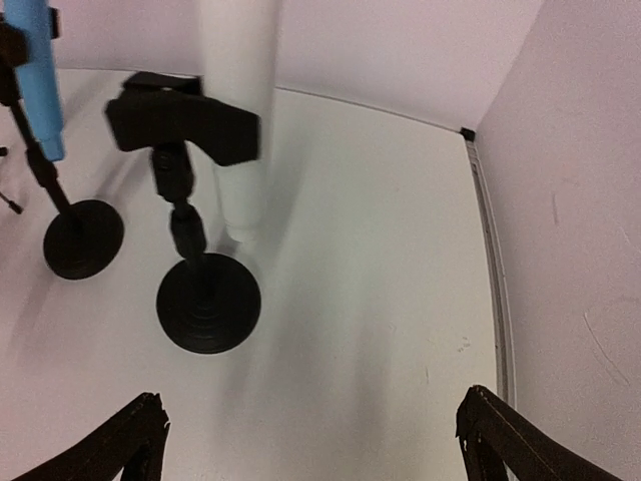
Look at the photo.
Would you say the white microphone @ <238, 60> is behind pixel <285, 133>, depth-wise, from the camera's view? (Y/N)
N
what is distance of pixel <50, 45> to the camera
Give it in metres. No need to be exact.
0.17 m
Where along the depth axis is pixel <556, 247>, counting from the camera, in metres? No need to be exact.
0.35 m
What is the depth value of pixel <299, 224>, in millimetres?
418 mm
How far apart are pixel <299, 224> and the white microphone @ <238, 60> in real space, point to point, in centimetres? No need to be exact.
30 cm
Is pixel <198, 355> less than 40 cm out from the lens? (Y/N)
Y
